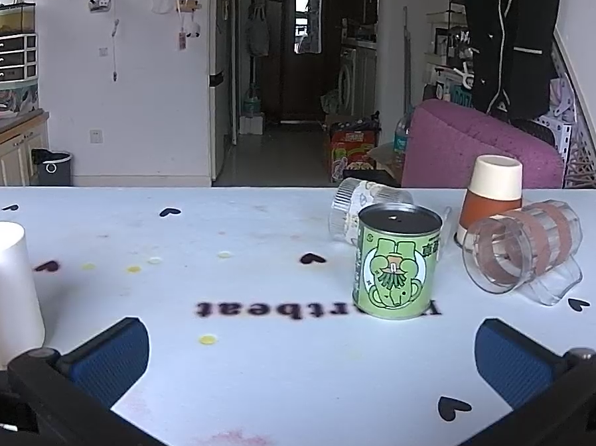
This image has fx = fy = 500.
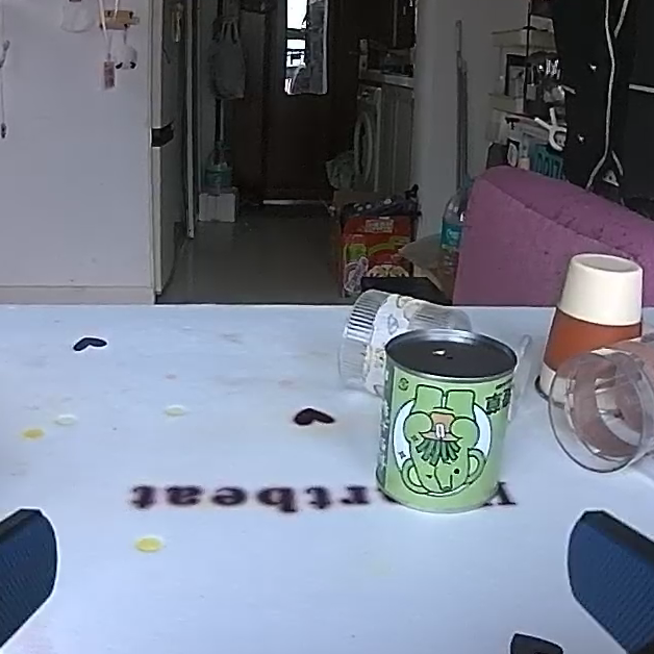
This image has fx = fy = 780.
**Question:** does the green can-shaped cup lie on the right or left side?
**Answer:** right

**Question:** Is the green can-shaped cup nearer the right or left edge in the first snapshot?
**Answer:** right

